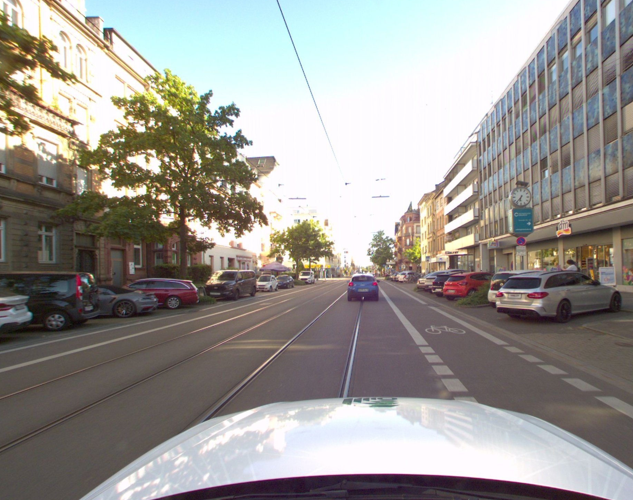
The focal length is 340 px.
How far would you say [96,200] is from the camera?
58.8 feet

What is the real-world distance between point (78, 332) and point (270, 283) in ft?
68.4

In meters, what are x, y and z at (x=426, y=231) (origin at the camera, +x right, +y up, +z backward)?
(23.27, 3.87, -68.03)

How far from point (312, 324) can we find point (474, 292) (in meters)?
8.21

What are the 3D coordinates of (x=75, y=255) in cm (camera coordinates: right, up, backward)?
(-1418, -43, -2251)

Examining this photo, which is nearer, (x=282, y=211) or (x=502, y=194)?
(x=502, y=194)

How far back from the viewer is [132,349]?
773 cm

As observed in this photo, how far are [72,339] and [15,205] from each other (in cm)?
1152

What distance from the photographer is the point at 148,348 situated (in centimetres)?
780

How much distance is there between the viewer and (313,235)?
46775 mm

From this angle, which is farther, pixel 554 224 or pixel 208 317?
pixel 554 224

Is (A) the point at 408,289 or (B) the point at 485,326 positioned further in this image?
(A) the point at 408,289

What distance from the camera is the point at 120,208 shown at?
16.6 m

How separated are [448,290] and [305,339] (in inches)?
423

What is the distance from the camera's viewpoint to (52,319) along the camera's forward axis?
445 inches

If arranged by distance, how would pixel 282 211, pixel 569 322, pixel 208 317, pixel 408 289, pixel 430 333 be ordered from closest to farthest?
1. pixel 430 333
2. pixel 569 322
3. pixel 208 317
4. pixel 408 289
5. pixel 282 211

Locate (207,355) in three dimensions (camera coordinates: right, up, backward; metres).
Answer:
(-2.04, -2.01, -6.72)

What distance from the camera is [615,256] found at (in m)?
15.4

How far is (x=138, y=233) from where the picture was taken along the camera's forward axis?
15.8 meters

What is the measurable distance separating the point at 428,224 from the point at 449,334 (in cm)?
6162

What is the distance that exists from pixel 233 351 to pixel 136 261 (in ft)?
82.0

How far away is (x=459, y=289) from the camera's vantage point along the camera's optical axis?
1547 cm

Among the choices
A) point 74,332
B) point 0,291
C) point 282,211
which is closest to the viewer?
point 0,291
